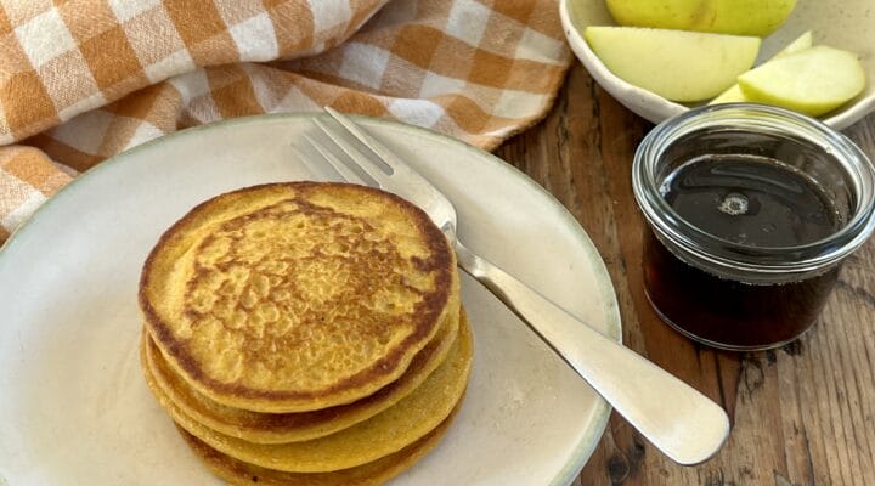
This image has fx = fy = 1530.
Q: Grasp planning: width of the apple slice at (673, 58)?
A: I'd put it at 28 millimetres.
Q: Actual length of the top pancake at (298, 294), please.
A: I'd put the top pancake at (298, 294) at 99 millimetres.
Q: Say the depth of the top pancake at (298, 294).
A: About 478 millimetres.
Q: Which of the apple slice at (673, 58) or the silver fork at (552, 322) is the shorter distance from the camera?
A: The nearer one is the silver fork.
